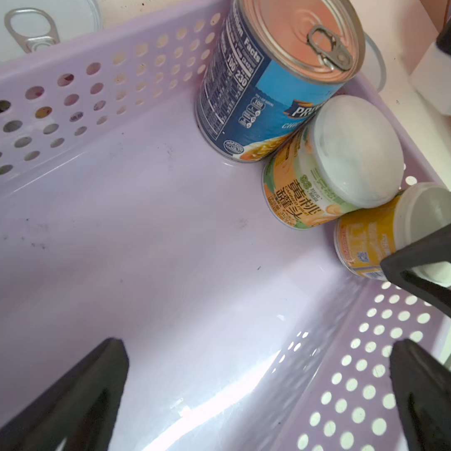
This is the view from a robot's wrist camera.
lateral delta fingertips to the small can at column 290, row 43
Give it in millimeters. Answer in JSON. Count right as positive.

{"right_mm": 18}

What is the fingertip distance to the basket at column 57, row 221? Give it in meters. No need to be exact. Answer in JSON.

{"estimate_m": 0.15}

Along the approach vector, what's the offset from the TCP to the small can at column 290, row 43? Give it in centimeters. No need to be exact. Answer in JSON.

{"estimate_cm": 11}

